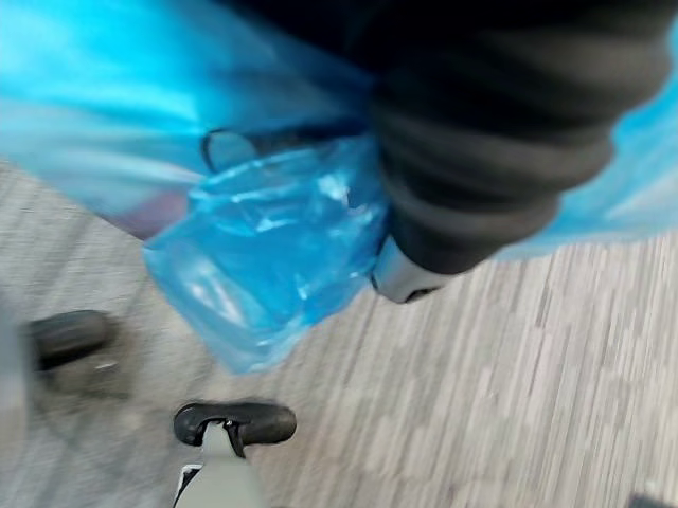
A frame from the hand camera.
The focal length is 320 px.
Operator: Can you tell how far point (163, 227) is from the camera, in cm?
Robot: roughly 9 cm
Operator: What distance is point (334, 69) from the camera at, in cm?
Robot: roughly 6 cm
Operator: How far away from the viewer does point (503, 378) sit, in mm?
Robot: roughly 856 mm
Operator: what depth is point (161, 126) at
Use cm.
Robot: roughly 8 cm
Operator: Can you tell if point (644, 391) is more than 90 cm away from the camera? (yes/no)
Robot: yes
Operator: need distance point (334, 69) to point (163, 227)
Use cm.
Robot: roughly 7 cm
